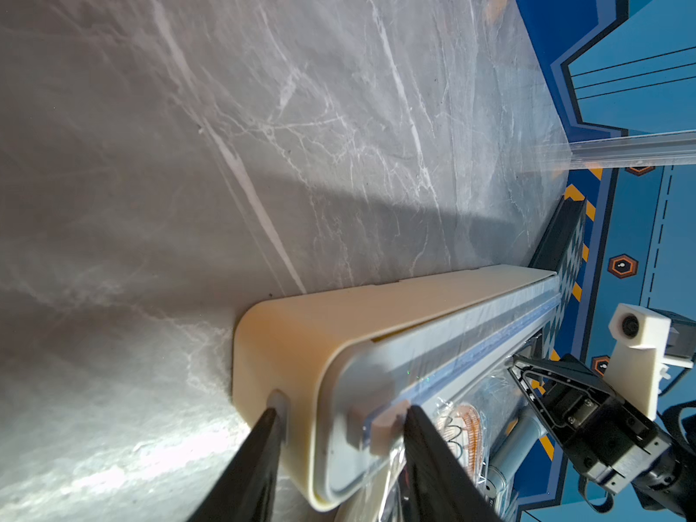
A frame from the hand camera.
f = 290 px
(1) Depth ordering question: the surface at 0,82 in front of the surface at 182,269 relative to the camera?
A. Yes
B. No
Solution: A.
(2) How far into the scene is the surface at 168,98, counting from the camera?
A. 0.097 metres
B. 0.068 metres
Solution: A.
(3) From where this photo was taken, how far away is the surface at 675,129?
A. 0.535 metres
B. 0.286 metres
C. 1.873 metres
D. 1.001 metres
Solution: A.
(4) Check whether the surface at 92,258 lies at a greater depth than the surface at 469,207.
A. No
B. Yes
Solution: A.
(5) What distance is the surface at 461,140 from the camera at?
A. 0.135 metres
B. 0.072 metres
C. 0.251 metres
Solution: C.
(6) distance the surface at 182,269 and the surface at 92,258
A. 0.026 metres
B. 0.048 metres
Solution: A.
